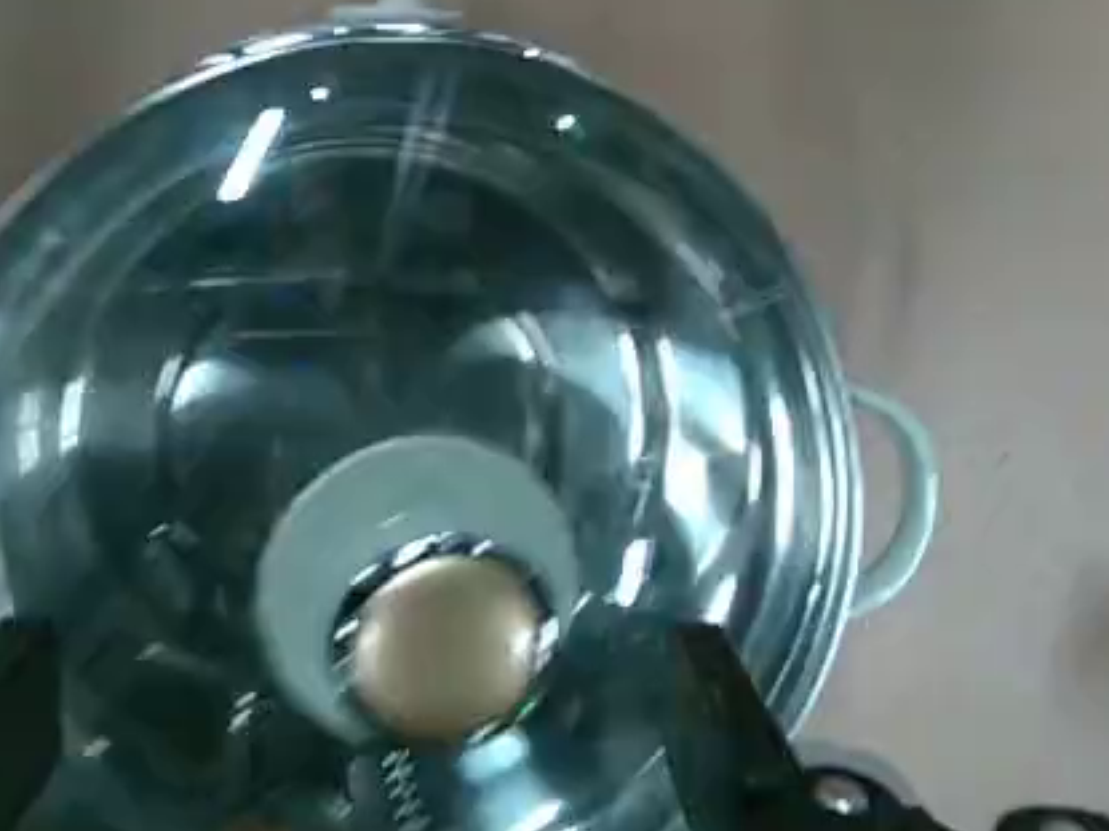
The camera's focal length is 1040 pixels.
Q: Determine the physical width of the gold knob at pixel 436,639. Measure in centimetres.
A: I'd say 3.6 cm.
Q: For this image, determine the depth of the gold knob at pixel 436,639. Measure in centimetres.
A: I'd estimate 19.6 cm.
